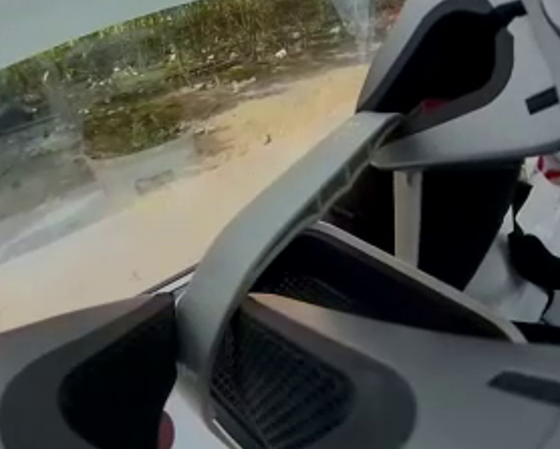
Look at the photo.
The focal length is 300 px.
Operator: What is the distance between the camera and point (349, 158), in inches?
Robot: 5.1 in.
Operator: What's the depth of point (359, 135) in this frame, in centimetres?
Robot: The camera is 13.8 cm from point (359, 135).
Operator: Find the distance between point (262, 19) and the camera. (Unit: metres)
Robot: Estimated at 1.483 m.
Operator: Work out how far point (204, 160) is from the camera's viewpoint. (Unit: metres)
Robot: Approximately 0.887 m.
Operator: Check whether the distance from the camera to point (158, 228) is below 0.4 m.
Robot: No.
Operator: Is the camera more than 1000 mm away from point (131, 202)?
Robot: No.
